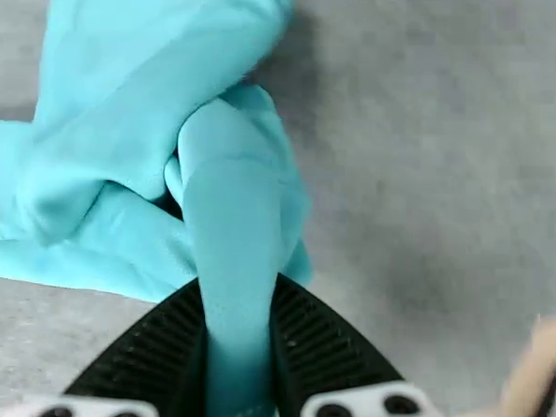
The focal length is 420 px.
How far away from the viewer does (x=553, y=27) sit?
0.233m

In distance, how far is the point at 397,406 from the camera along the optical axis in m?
0.077

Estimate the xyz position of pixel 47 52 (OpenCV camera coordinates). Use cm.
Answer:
(-12.1, -8.2, 21.7)

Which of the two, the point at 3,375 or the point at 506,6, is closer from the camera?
the point at 506,6

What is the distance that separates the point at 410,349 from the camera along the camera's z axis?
0.275 meters

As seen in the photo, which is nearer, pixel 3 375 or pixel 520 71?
pixel 520 71

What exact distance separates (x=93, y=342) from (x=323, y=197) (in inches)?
6.95

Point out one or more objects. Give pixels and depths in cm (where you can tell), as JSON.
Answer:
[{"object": "turquoise shirt", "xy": [159, 126]}, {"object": "grey table cover", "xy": [440, 153], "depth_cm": 24.9}]

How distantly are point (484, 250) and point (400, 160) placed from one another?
0.250 feet

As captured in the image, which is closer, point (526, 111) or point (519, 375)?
point (526, 111)

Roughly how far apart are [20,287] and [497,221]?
11.71 inches

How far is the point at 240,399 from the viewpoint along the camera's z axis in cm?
10.7

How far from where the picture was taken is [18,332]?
27.3cm

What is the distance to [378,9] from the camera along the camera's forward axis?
0.232 meters

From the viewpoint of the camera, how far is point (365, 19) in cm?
23.3

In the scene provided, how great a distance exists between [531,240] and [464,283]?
46 mm

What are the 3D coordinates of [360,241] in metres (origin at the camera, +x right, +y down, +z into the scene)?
(0.050, 0.020, 0.260)

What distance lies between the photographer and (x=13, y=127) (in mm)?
224
